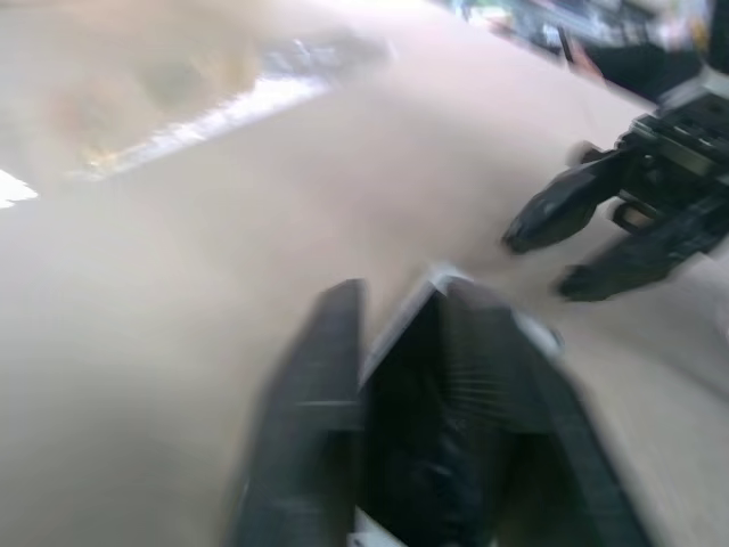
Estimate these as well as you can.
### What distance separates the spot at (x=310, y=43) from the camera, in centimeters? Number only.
32.6

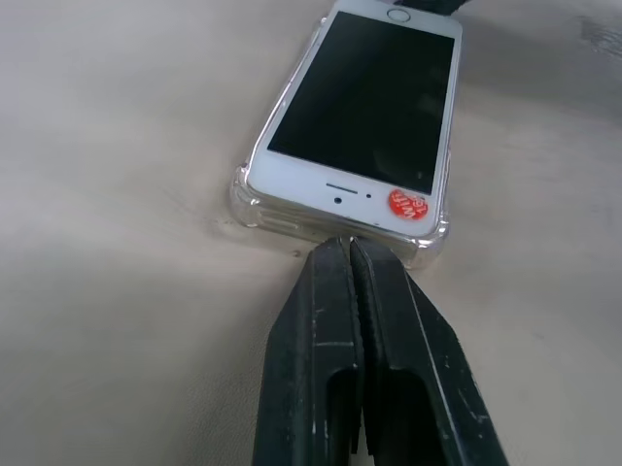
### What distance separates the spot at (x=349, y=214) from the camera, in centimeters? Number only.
10.6

